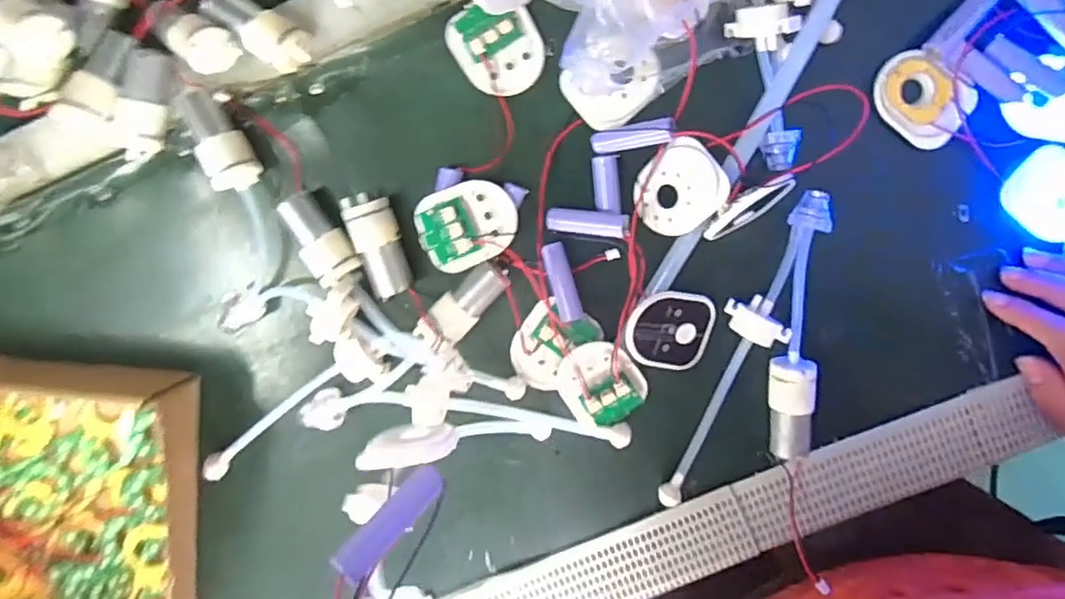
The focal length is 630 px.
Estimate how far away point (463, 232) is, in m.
0.376
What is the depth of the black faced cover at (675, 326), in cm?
39.5
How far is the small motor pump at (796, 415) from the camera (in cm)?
39.9
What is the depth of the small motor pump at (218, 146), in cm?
39.3
